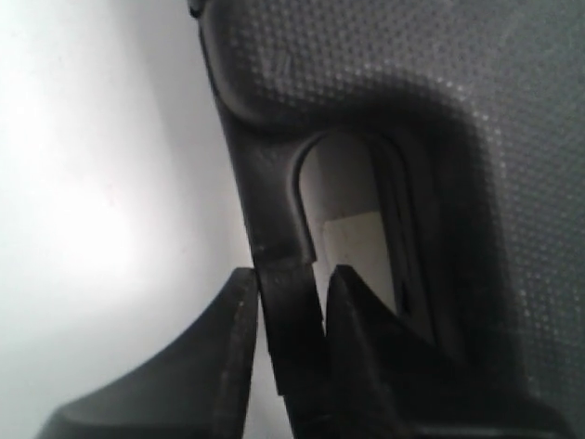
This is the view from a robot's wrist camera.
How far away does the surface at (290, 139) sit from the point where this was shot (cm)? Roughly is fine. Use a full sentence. The distance between the lens and the surface at (290, 139) is 10 centimetres.
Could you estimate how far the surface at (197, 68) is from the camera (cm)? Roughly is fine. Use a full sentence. In this image, the depth of the surface at (197, 68) is roughly 14 centimetres.
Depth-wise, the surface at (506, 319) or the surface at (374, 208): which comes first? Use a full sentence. Of the two, the surface at (506, 319) and the surface at (374, 208), the one nearest the camera is the surface at (506, 319).
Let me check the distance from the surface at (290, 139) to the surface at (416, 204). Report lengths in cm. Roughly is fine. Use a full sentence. The distance of the surface at (290, 139) from the surface at (416, 204) is about 3 centimetres.
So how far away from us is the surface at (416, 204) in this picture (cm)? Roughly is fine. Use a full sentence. The range from the camera to the surface at (416, 204) is 11 centimetres.
